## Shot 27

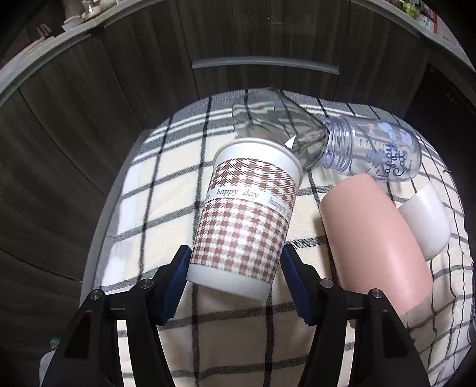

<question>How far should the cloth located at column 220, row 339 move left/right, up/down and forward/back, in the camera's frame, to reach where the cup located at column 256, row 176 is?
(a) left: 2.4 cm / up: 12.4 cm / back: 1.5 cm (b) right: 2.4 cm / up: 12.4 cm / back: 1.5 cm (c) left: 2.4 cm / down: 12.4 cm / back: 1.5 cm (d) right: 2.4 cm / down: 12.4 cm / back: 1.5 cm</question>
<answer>(b) right: 2.4 cm / up: 12.4 cm / back: 1.5 cm</answer>
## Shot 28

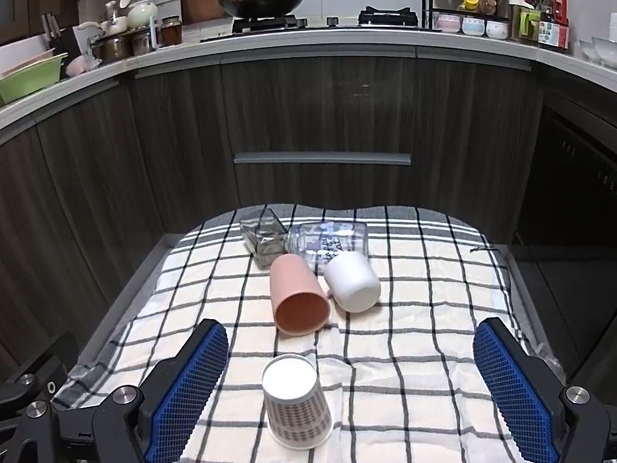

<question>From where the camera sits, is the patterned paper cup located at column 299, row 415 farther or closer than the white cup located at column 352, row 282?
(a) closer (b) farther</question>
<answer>(a) closer</answer>
